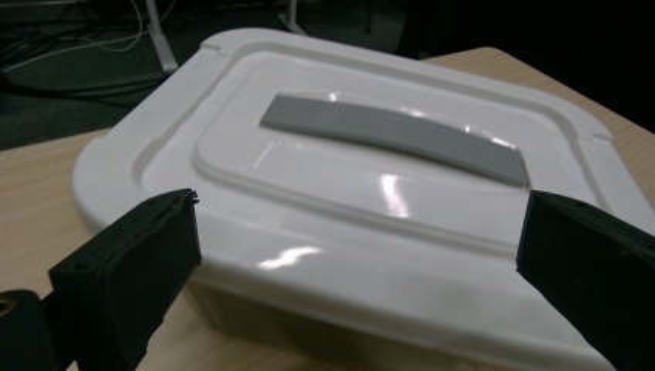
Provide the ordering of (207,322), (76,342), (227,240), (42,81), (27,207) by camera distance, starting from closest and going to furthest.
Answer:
(76,342) < (227,240) < (207,322) < (27,207) < (42,81)

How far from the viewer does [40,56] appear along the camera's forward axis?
1.44 m

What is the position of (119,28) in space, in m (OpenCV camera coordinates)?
(-1.066, -0.806, 1.704)

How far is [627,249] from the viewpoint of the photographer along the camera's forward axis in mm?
62

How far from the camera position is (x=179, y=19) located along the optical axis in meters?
1.88

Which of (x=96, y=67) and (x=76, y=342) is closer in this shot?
(x=76, y=342)

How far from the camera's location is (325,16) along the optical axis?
2154 mm

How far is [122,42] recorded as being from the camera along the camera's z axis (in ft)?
5.31

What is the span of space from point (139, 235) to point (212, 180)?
0.276ft

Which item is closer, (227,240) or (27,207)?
(227,240)

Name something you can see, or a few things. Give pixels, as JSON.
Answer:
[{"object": "box", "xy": [369, 201]}]

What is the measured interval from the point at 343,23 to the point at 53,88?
1568 millimetres

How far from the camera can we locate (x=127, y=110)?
1.29m

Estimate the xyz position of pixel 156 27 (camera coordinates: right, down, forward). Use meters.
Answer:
(-0.827, -0.768, 1.611)

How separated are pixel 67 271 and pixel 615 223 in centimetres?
10.3

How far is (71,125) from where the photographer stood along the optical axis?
1187 millimetres

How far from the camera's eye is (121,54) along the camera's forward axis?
1.55 m

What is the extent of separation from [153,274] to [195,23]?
7.033 feet
